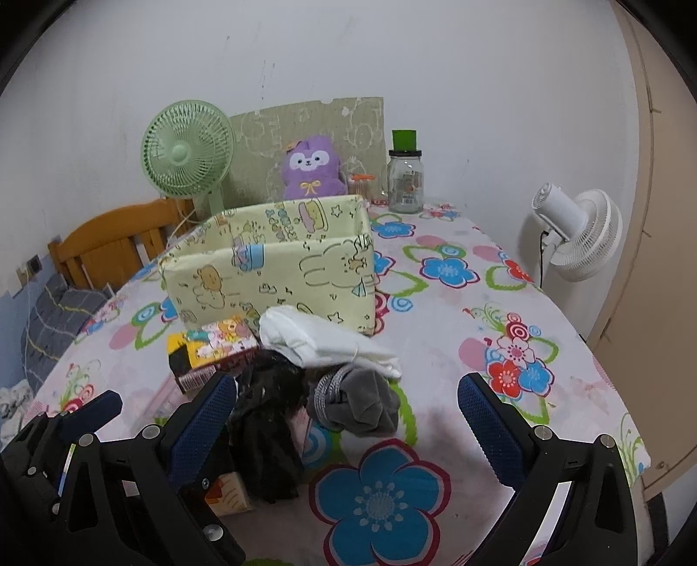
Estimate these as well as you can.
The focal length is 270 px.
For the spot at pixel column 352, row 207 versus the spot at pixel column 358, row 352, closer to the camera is the spot at pixel column 358, row 352.
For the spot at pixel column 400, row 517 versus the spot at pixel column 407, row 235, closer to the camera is the spot at pixel column 400, row 517.
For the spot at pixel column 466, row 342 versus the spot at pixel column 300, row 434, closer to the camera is the spot at pixel column 300, row 434.
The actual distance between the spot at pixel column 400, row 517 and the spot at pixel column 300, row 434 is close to 8.9 centimetres.
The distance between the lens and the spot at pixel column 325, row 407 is 15.2 centimetres.
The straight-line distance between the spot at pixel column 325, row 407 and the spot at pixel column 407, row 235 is 36.2 centimetres.
